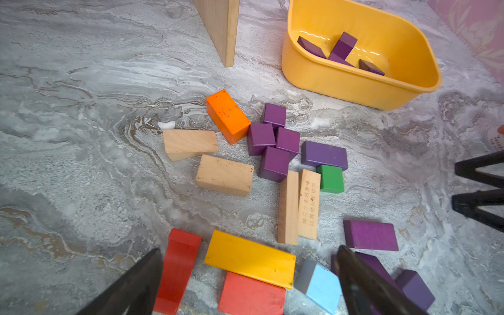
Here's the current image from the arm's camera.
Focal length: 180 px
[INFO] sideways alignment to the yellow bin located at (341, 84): 14 centimeters right
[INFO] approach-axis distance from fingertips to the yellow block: 5 centimeters
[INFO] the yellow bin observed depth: 27 centimeters
